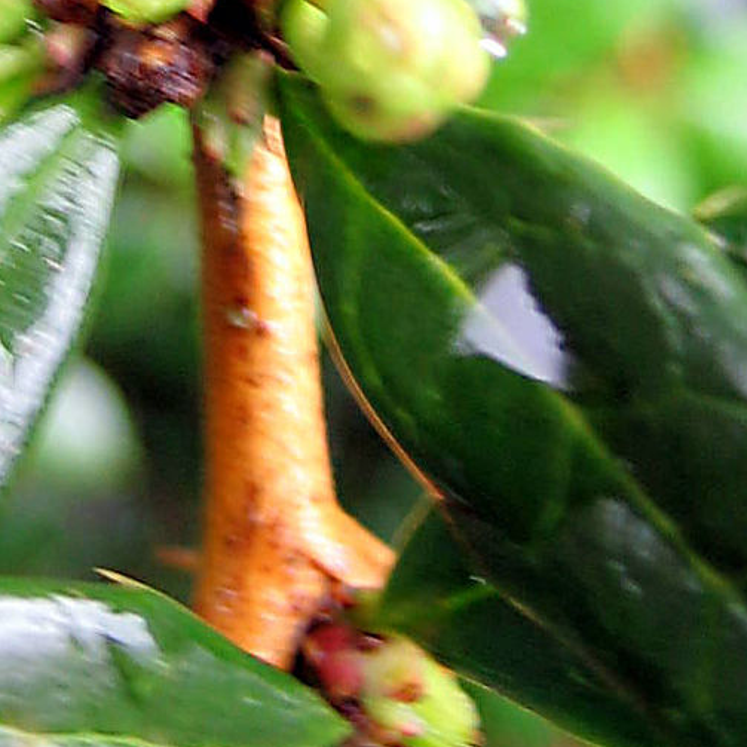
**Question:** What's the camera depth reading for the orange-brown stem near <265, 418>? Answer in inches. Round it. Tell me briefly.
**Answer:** The orange-brown stem near <265, 418> has a depth from the camera of 2 inches.

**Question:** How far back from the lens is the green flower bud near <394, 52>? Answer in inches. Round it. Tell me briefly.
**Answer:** In camera coordinates, the green flower bud near <394, 52> has a depth of 2 inches.

